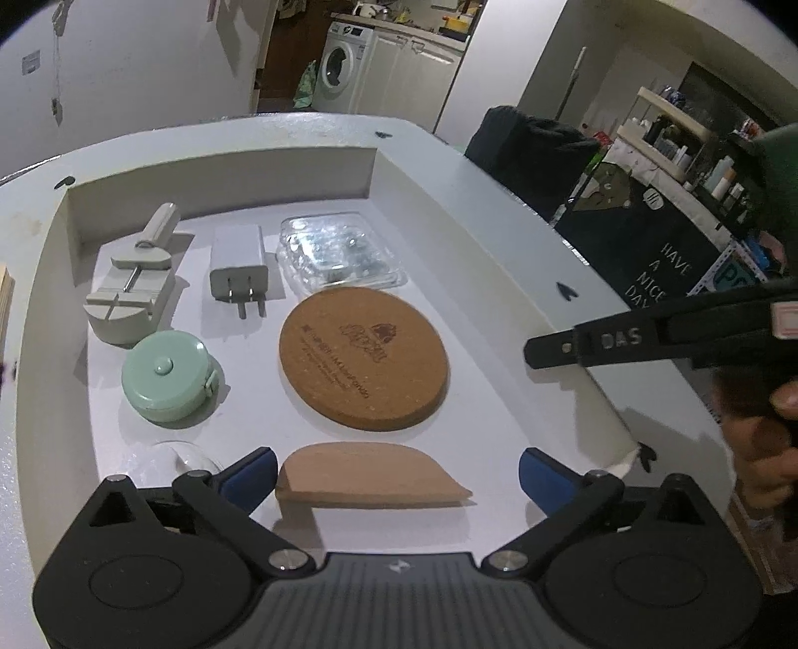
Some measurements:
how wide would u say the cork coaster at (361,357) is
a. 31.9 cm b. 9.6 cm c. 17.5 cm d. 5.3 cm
b
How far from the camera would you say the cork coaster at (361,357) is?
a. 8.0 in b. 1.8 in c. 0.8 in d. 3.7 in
a
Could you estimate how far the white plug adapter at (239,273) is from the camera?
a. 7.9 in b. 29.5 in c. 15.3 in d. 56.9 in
a
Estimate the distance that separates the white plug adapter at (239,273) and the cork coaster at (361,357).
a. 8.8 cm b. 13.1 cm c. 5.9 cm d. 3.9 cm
a
